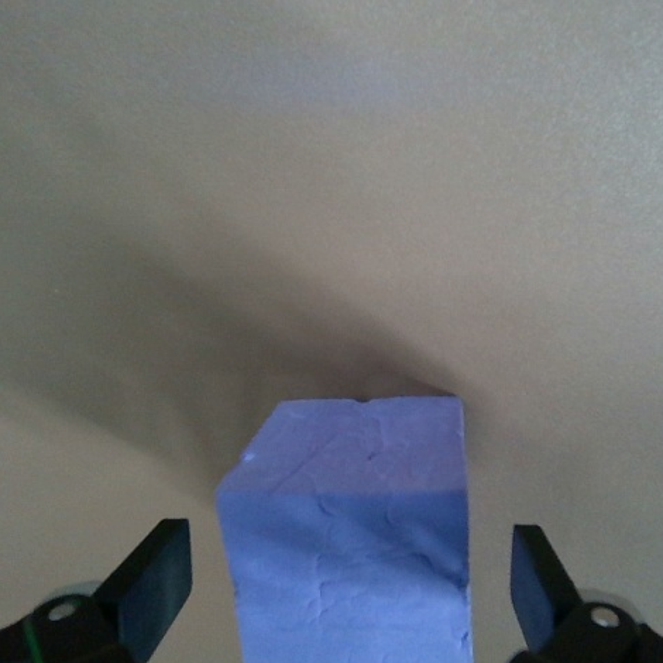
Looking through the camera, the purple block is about 12.1 centimetres away.
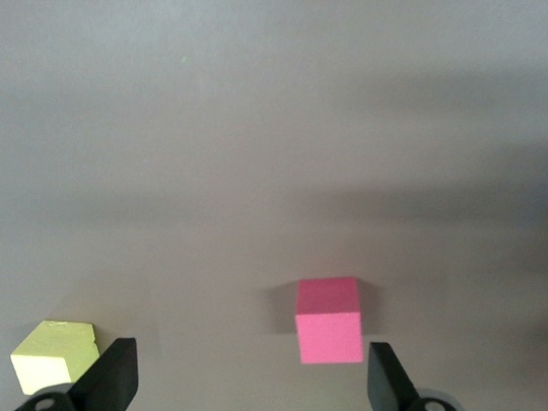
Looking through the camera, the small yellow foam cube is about 42.8 centimetres away.
